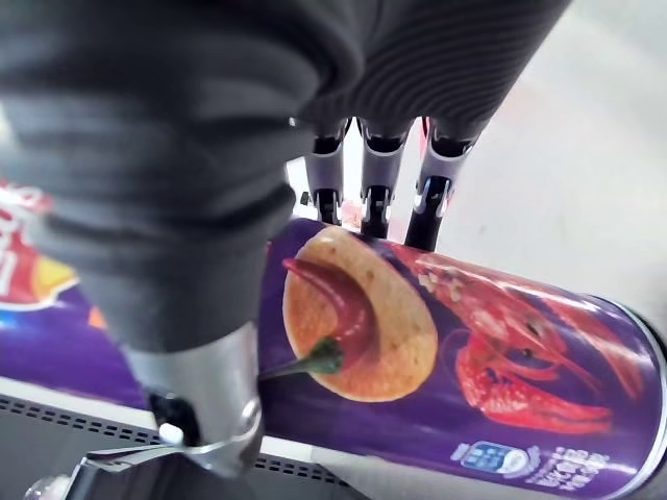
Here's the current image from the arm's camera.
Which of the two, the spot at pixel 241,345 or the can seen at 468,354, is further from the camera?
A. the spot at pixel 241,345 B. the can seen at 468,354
B
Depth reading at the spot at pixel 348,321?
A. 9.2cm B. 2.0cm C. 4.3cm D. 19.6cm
A
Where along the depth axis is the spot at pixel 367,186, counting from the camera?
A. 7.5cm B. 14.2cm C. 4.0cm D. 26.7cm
B
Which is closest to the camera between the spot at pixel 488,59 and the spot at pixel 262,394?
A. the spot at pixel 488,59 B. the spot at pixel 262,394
A
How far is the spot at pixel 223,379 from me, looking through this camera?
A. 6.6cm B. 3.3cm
A
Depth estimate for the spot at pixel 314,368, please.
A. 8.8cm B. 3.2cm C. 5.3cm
A
